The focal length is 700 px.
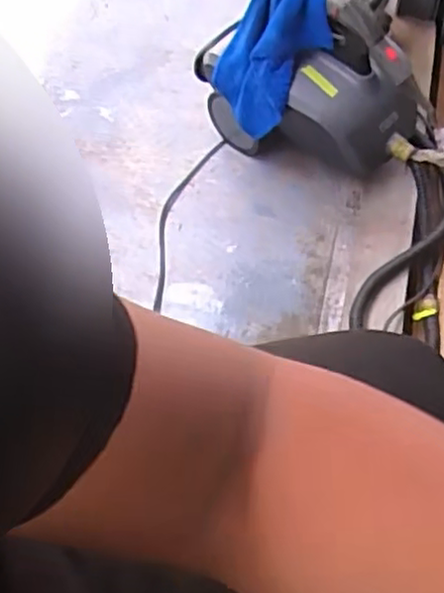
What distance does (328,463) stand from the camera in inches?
11.91

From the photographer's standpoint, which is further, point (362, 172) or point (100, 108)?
point (100, 108)

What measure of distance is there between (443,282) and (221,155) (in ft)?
1.653

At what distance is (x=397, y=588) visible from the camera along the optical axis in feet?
0.932

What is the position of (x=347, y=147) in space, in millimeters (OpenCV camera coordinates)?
(224, -267, 1219)

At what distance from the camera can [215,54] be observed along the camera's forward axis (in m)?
1.255

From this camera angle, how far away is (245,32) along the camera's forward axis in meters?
1.146

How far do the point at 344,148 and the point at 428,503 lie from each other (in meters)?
1.003

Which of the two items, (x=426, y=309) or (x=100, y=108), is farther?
(x=100, y=108)

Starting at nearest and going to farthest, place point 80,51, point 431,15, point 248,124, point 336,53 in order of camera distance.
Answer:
point 336,53 → point 248,124 → point 431,15 → point 80,51

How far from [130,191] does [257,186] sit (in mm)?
254

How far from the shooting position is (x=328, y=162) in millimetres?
1272

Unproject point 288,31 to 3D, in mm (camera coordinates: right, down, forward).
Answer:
(113, -451, 1152)

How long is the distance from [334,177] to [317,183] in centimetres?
3.6

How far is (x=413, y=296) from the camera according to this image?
3.827 feet

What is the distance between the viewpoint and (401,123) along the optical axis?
119.6cm

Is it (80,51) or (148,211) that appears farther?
(80,51)

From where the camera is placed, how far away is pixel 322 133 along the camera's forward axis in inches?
46.98

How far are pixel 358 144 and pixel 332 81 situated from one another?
0.127 metres

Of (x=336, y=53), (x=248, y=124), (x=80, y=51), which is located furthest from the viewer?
(x=80, y=51)

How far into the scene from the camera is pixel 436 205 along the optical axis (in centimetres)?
124.6

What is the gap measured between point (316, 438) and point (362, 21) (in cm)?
92.4

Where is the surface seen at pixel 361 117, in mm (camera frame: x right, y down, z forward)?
(240, -309, 1172)
